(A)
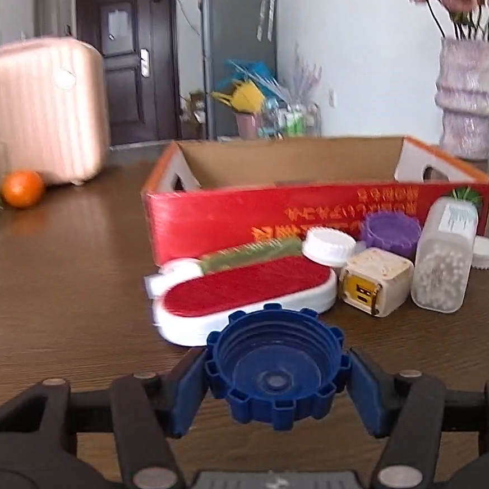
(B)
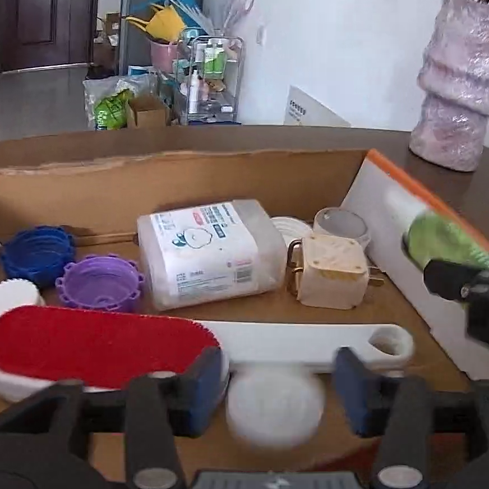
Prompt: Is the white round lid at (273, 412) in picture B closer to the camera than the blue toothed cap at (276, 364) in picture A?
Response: No.

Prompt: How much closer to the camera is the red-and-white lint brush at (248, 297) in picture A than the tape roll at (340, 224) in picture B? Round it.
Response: 2 inches.

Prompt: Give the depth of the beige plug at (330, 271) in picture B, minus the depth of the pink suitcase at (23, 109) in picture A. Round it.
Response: -11 inches.

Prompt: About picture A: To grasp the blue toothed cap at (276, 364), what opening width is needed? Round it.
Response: About 2 inches.

